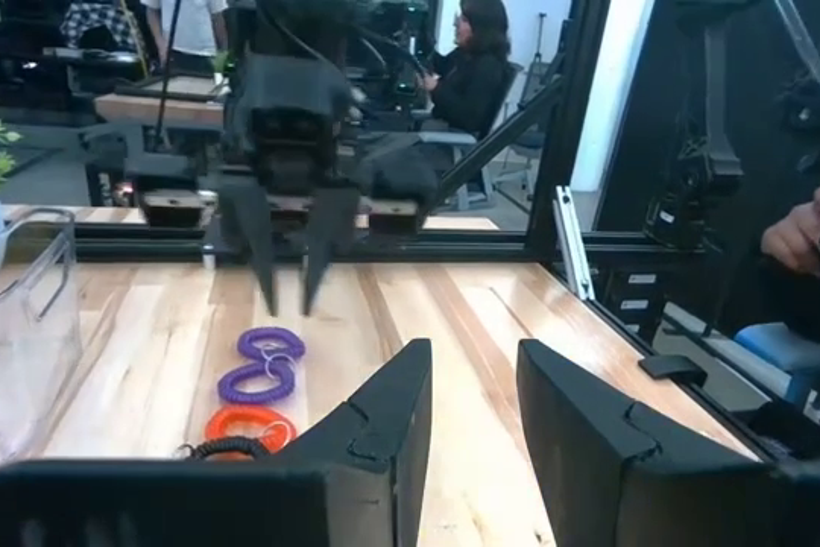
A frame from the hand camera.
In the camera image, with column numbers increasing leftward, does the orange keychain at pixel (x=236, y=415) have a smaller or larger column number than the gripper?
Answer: larger
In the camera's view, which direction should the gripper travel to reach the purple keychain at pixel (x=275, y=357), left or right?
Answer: left
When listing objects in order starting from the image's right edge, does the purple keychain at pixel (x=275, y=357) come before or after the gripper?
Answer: after
